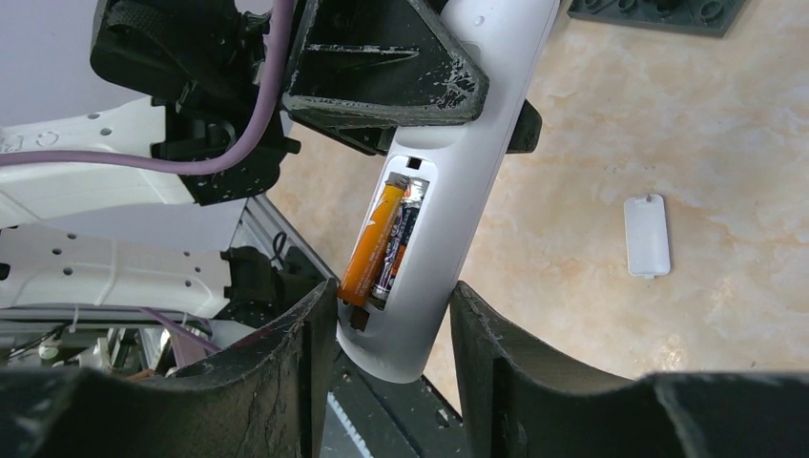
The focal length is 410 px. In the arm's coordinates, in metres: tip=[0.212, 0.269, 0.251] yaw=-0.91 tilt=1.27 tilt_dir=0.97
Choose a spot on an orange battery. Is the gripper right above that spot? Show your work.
Orange battery: at (366, 258)
Where the gripper would land: (393, 288)
Error right in the image ≈ 0.002 m
Error up in the image ≈ 0.009 m
Image right, in the arm's axes = (cos(yaw), sin(yaw)) = (cos(-0.91), sin(-0.91)) = (0.614, -0.790)
Image up, in the arm's axes = (-sin(yaw), cos(yaw)) = (0.790, 0.614)
Move = error right · image right + error up · image up = 0.002 · (0.614, -0.790) + 0.009 · (0.790, 0.614) = (0.008, 0.004) m
Goal = tip + move = (0.212, 0.269) + (0.008, 0.004) = (0.220, 0.273) m
Length of the move = √(0.008² + 0.004²) = 0.009 m
Lined up (within 0.02 m)? 0.009 < 0.02, so yes
